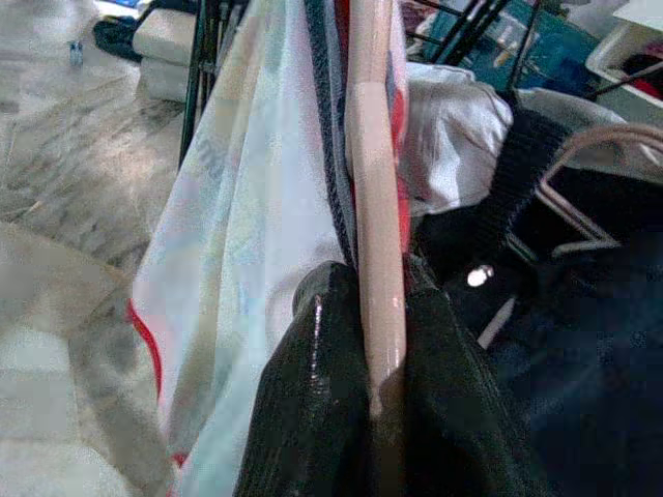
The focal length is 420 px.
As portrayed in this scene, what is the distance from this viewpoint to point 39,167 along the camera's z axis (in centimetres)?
111.2

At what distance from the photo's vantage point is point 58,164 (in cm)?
114.6

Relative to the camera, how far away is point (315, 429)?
0.06m

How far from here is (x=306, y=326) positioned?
0.212 ft

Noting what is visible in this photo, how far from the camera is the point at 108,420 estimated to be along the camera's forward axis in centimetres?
73.6

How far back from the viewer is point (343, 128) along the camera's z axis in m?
0.09

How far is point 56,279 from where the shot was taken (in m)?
0.90

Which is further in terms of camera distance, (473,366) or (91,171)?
(91,171)

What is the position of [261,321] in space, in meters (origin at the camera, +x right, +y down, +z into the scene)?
(-0.022, 0.024, 0.131)

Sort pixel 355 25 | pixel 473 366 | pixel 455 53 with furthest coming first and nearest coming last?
pixel 455 53 → pixel 355 25 → pixel 473 366

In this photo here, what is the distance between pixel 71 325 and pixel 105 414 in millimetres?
206

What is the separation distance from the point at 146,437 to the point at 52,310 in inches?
13.19

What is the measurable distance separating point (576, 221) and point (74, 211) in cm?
111.3

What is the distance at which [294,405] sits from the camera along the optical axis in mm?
57

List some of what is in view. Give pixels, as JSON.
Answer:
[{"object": "pale wooden hanger", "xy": [375, 208]}]

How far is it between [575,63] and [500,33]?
19.5 cm

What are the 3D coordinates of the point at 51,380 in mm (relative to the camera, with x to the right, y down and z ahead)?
(-505, 245, 755)
